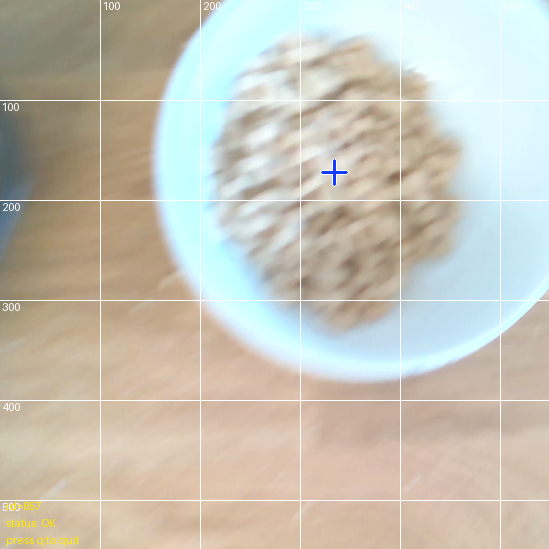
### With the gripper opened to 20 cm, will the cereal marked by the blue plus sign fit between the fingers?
Yes.

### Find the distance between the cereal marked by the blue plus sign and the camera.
I'd say 31.8 cm.

